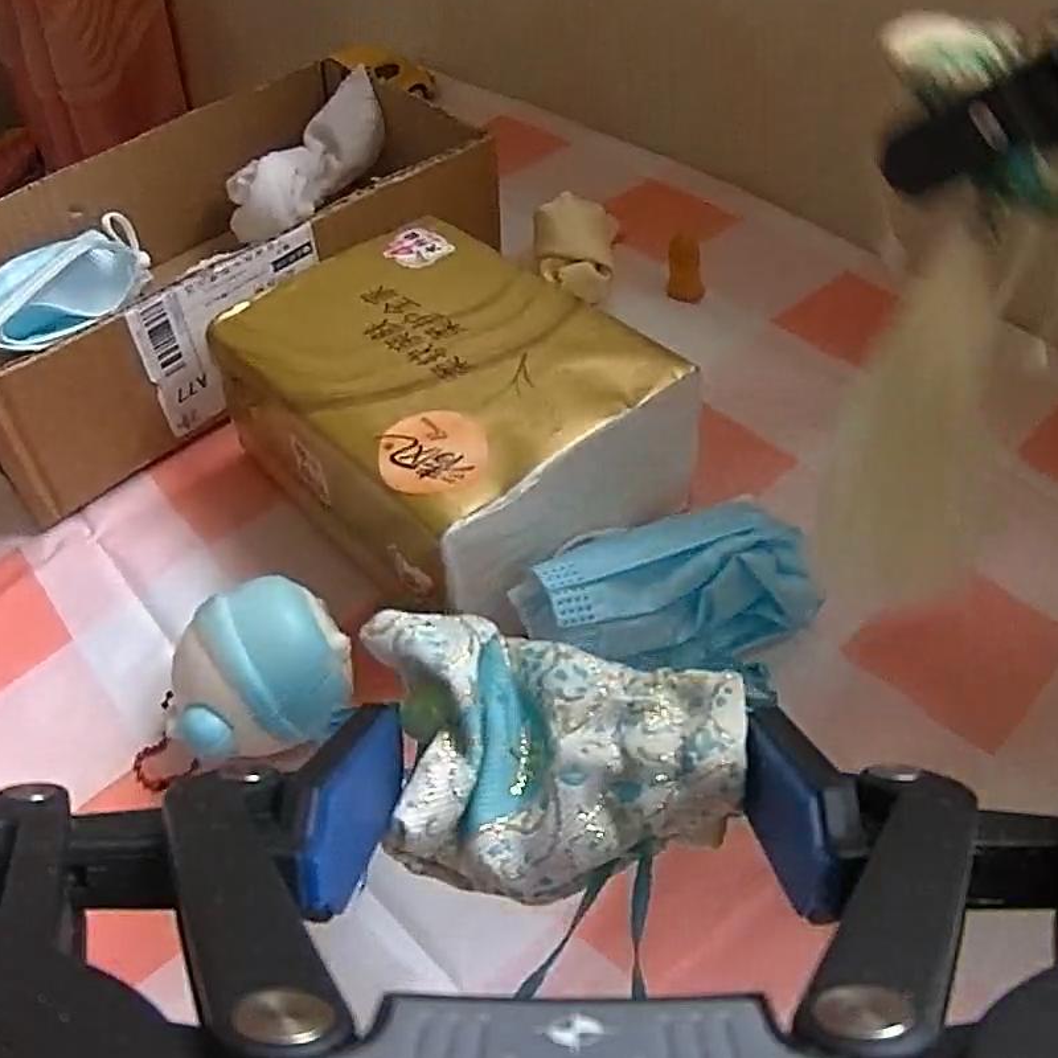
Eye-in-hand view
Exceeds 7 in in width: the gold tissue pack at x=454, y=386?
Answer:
no
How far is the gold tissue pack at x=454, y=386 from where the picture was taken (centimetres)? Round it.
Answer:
Looks like 27 cm.
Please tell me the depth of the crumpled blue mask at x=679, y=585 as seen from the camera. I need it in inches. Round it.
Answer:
Roughly 10 in from the viewpoint.
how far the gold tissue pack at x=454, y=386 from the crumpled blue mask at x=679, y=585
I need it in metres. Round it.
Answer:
Looks like 0.08 m.
